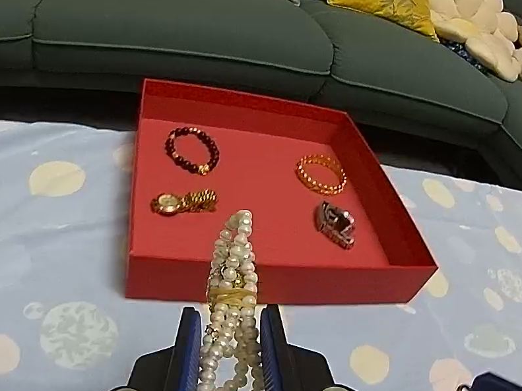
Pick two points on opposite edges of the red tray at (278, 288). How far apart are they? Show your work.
Physical size ≈ 25.6 cm
Edges: (130, 188), (416, 227)
Size in pixels = √((416 - 130)² + (227 - 188)²) = 289 px
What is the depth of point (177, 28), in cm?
81.1
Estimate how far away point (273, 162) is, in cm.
43.6
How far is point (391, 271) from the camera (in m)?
0.290
